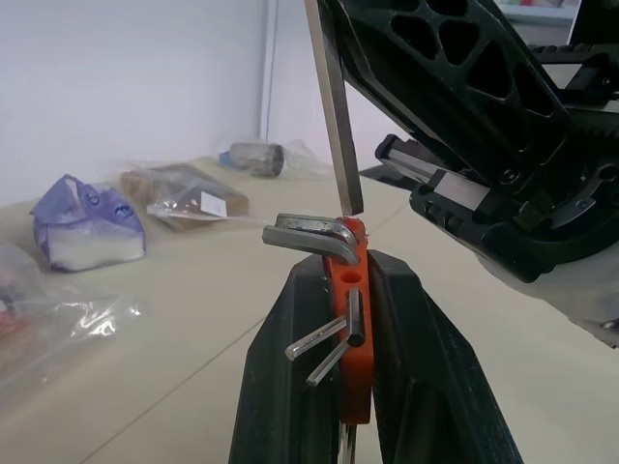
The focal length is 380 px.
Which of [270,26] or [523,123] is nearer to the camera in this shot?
[523,123]

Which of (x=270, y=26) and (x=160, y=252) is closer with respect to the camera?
(x=160, y=252)

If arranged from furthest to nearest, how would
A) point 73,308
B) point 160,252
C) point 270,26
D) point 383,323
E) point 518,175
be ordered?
point 270,26 → point 160,252 → point 73,308 → point 518,175 → point 383,323

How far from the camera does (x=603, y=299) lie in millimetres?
118

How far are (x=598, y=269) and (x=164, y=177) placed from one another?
508 mm

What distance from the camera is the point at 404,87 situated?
0.250 feet

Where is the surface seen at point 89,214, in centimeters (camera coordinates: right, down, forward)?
(-23.4, -2.3, 40.4)

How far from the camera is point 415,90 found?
7.7 cm

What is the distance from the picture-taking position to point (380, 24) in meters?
0.070

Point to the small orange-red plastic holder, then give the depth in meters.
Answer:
(358, 382), 0.066 meters

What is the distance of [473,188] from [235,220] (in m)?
0.460

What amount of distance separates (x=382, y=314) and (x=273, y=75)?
1108 mm

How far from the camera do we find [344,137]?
8.6cm

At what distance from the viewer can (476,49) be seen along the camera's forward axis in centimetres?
7.5

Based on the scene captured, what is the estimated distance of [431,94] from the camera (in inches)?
3.04

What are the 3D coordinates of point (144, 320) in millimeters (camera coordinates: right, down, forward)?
(-147, 76, 340)

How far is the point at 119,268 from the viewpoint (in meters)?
0.405

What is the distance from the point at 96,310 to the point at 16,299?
0.197ft
